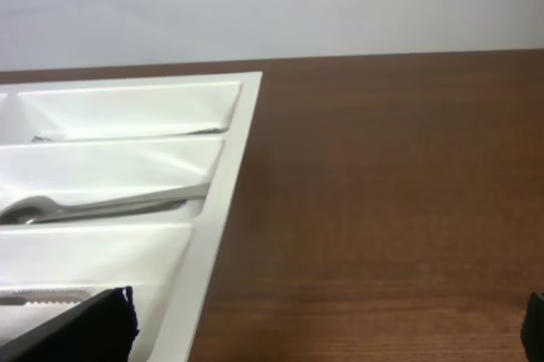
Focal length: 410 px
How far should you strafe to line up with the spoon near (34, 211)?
left by 9.8 inches
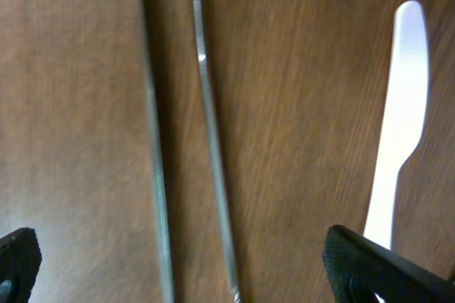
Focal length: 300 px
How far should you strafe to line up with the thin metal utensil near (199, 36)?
right by 0.3 inches
